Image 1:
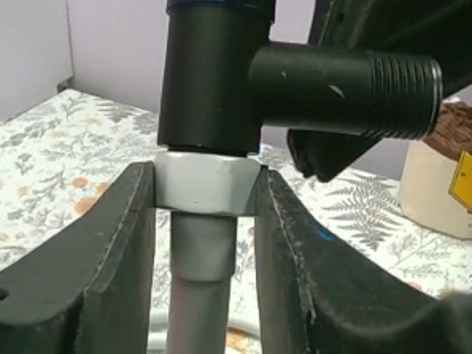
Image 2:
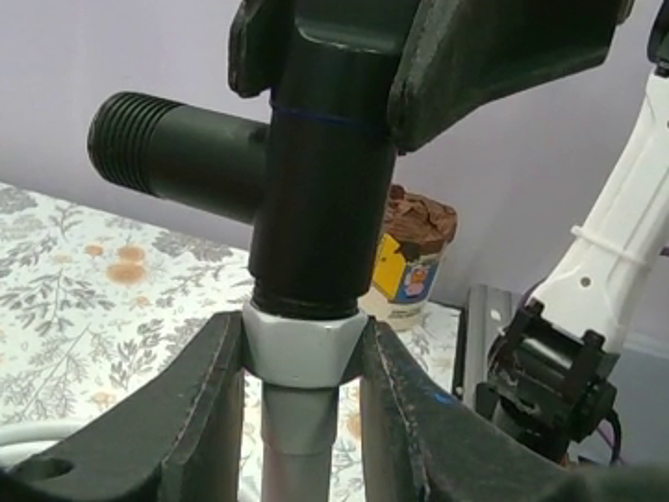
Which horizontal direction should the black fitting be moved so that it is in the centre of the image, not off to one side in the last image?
right
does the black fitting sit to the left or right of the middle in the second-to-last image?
right
